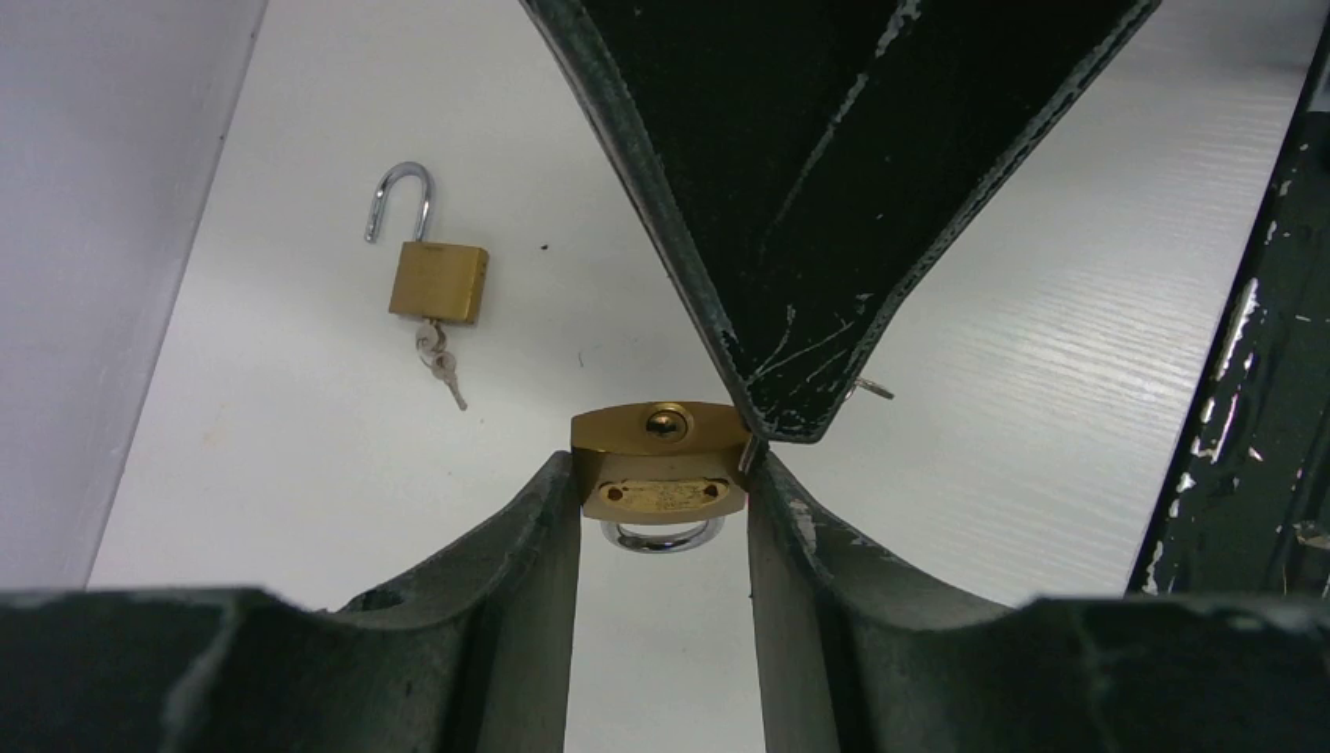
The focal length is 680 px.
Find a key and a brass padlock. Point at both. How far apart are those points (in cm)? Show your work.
Key: pixel (446, 364), depth ≈ 45.5 cm
Brass padlock: pixel (657, 451), depth ≈ 13.0 cm
Difference in the image plane ≈ 15.2 cm
Depth difference = 45.5 - 13.0 = 32.5 cm
Straight-line distance = √(difference in the image plane² + depth difference²) = √(15.2² + 32.5²) = 35.9 cm
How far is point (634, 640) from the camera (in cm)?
39.0
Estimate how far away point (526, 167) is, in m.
0.450
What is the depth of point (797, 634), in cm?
8.3
